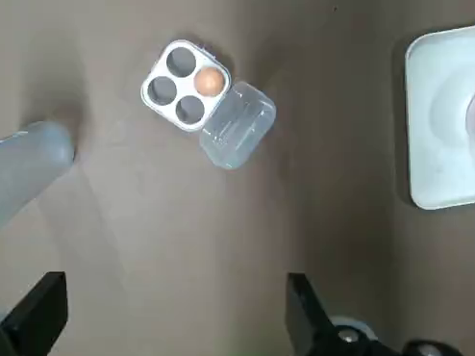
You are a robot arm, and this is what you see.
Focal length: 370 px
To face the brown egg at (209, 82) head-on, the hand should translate 0.6 inches right and 4.2 inches up.
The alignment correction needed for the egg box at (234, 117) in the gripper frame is 1.9 inches right and 2.3 inches up.
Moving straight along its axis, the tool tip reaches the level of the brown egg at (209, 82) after 13.8 inches.
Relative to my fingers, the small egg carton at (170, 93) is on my left.
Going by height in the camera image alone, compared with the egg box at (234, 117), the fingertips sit lower.
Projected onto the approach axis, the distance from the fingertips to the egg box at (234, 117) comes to 13.7 inches.
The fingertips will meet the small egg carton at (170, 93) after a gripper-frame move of 1.5 inches left, 3.6 inches up and 15.3 inches forward.
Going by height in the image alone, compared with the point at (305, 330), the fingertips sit higher.
